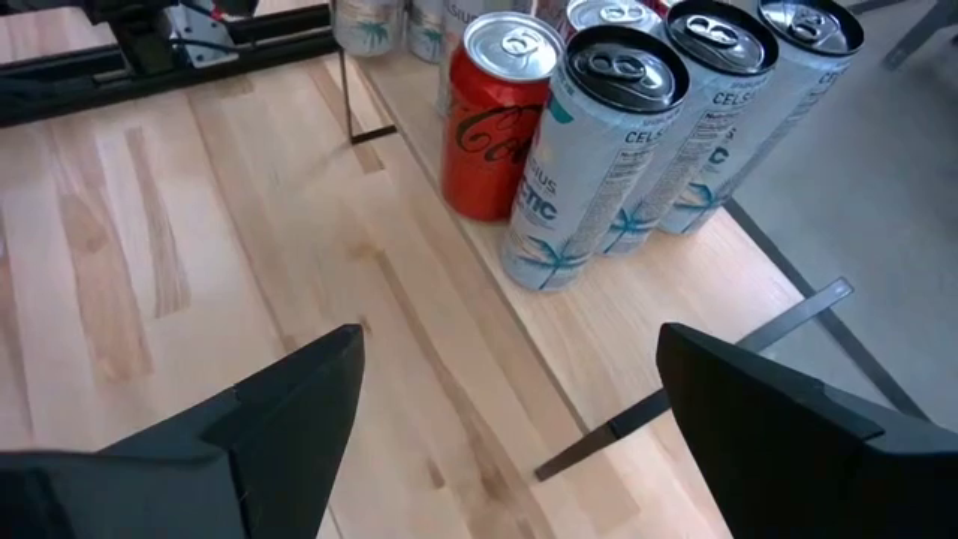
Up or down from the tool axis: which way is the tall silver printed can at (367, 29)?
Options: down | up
up
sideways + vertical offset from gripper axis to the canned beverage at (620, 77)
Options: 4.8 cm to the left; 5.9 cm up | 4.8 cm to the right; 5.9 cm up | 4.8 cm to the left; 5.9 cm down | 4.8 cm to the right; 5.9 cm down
4.8 cm to the right; 5.9 cm up
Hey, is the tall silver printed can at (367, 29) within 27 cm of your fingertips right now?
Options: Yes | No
No
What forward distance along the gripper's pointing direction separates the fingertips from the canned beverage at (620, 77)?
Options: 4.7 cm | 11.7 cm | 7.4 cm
11.7 cm
